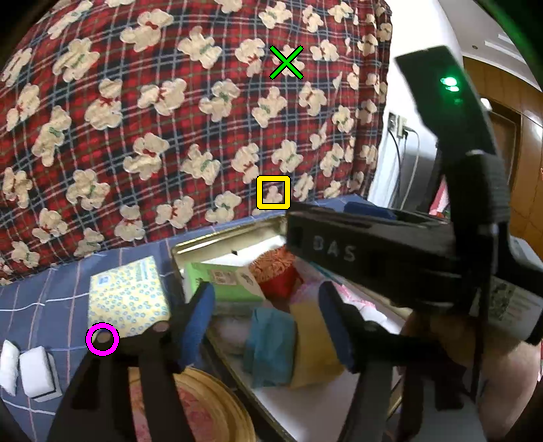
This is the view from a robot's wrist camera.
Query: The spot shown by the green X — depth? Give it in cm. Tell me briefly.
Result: Roughly 30.5 cm from the viewpoint.
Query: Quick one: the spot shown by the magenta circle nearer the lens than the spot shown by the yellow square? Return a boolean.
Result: True
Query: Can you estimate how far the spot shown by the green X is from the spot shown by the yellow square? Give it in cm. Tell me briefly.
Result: Just about 28.8 cm.
